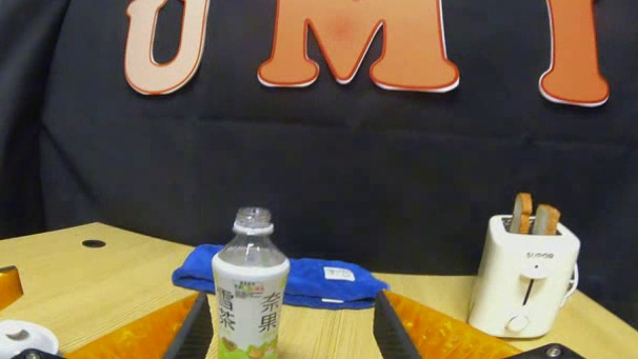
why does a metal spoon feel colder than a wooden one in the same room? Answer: Metal conducts heat away from your hand faster than wood does.
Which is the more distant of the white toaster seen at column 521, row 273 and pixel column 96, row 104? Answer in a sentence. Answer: Comparing the white toaster seen at column 521, row 273 with pixel column 96, row 104, the object at greater depth is pixel column 96, row 104.
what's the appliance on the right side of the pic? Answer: a toaster
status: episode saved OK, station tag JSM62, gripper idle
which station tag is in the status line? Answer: JSM62
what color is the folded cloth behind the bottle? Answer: The cloth is blue.
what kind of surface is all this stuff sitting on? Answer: It's sitting on a light wood-look tabletop.
